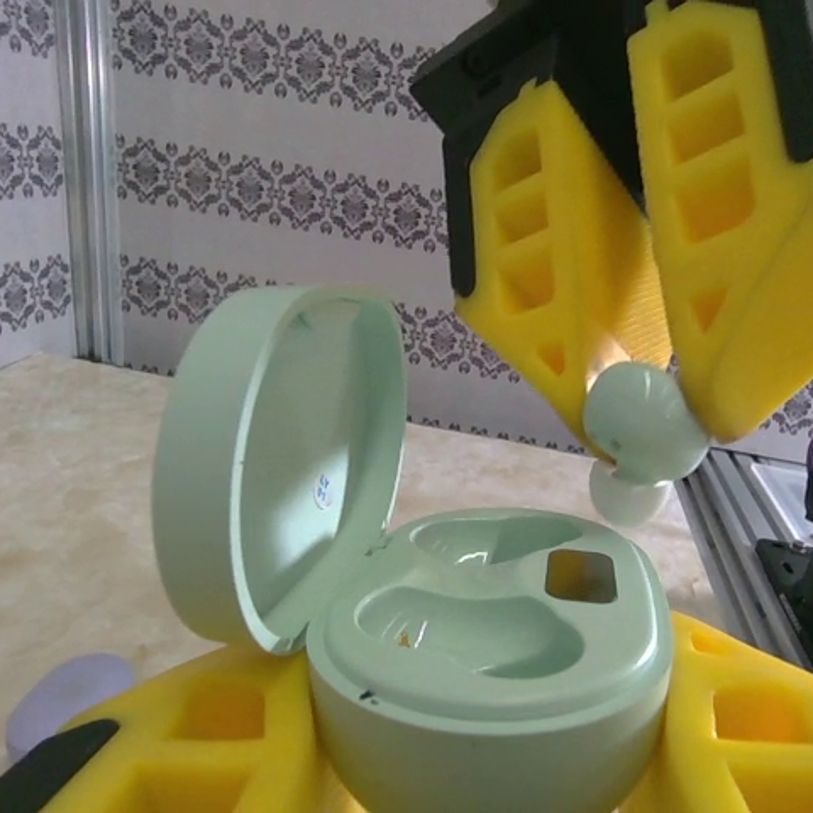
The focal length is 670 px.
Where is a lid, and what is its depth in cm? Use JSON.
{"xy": [283, 422], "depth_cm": 8.3}
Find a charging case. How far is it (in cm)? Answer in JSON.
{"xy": [490, 647], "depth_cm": 7.2}
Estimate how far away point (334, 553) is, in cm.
9.6
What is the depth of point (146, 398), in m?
0.670
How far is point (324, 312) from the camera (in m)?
0.088
